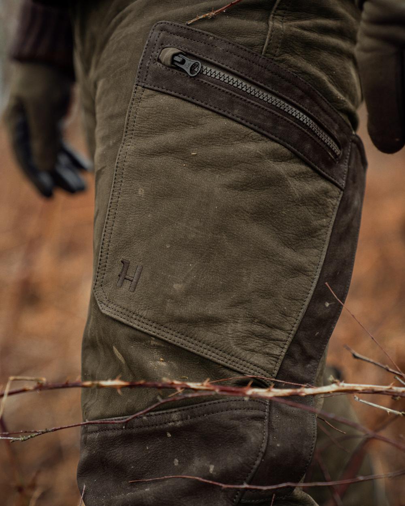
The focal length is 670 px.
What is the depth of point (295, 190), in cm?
50.7
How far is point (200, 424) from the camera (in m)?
0.48
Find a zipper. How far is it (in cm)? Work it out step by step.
Location: (246, 89)
Edges: (164, 49), (338, 147)
Apparent span = √((338 - 164)² + (147 - 49)²) = 200 px
True span ≈ 15.1 cm
Distance = focal length × true span / apparent span = 670 × 15.1 / 200 = 50.6 cm
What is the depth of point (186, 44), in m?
0.51
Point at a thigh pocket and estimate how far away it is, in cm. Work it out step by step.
Location: (220, 201)
Edges: (216, 360), (226, 42)
Apparent span = √((226 - 216)² + (360 - 42)²) = 318 px
True span ≈ 23.9 cm
Distance = focal length × true span / apparent span = 670 × 23.9 / 318 = 50.4 cm
